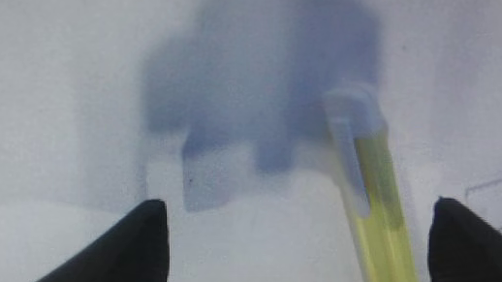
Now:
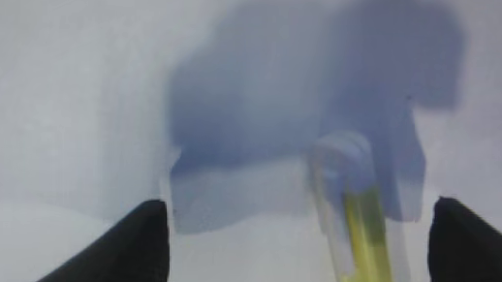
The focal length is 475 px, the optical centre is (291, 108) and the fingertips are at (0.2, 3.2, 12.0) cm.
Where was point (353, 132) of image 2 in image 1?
[356, 81]
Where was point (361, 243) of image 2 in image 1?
[375, 185]
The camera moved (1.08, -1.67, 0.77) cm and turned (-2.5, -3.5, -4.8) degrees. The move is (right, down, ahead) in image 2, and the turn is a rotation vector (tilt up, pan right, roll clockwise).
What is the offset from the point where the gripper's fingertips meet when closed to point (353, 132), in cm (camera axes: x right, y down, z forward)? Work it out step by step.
Match in image 1: (356, 81)
Lens distortion: small
With the camera's turn undone = (356, 81) rotated by (2.5, 3.5, 4.8) degrees = (389, 67)
Shift in y = 67 - 132 = -65 px
Pixels from centre = 67 - 108 = -41 px
Depth = (focal length · move down - pixels from centre · move ahead) / shift = (475 · (-1.67) - (-41) · 0.77) / (-65) = (-793.25 - (-31.57)) / (-65) = -761.68 / (-65) = 11.7 cm
Right of the camera = (x - centre x) · depth / focal length = (353 - 291) · 11.7 / 475 = 1.5 cm
Down from the camera = (y - centre y) · depth / focal length = (132 - 108) · 11.7 / 475 = 0.6 cm
From the fingertips = (right, down, depth) - fingertips = (1.5, 0.6, 11.7) - (0.2, 3.2, 12.0) = (1.3, -2.6, -0.3) cm
Would the fingertips close on that exact spot? no
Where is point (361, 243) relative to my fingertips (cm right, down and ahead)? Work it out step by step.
Match in image 1: (375, 185)
Lens distortion: small
With the camera's turn undone = (375, 185) rotated by (2.5, 3.5, 4.8) degrees = (399, 173)
Shift in y = 173 - 243 = -70 px
Pixels from centre = 173 - 108 = 65 px
Depth = (focal length · move down - pixels from centre · move ahead) / shift = (475 · (-1.67) - 65 · 0.77) / (-70) = (-793.25 - 50.05) / (-70) = -843.3 / (-70) = 12.0 cm
Right of the camera = (x - centre x) · depth / focal length = (361 - 291) · 12.0 / 475 = 1.8 cm
Down from the camera = (y - centre y) · depth / focal length = (243 - 108) · 12.0 / 475 = 3.4 cm
From the fingertips = (right, down, depth) - fingertips = (1.8, 3.4, 12.0) - (0.2, 3.2, 12.0) = (1.6, 0.2, 0.0) cm
Would the fingertips close on that exact spot? yes
